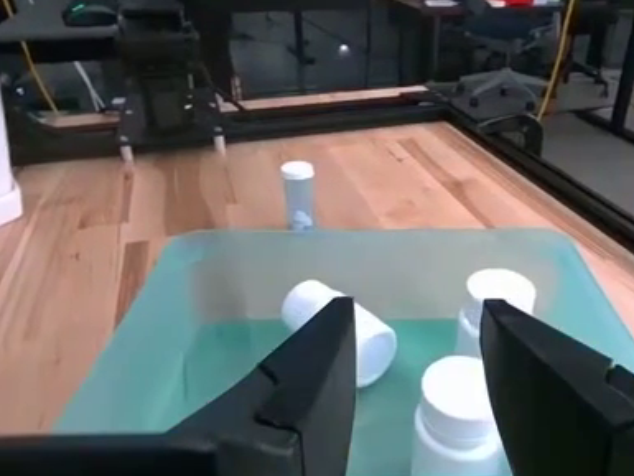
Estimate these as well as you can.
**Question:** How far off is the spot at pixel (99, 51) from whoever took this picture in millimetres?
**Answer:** around 1012 millimetres

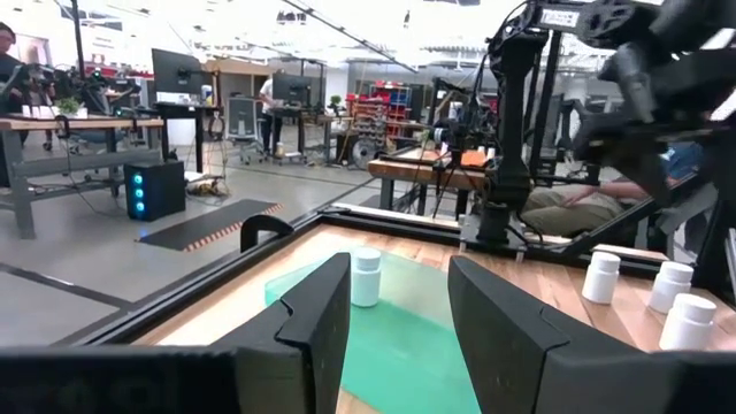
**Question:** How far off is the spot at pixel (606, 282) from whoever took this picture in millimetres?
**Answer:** around 562 millimetres

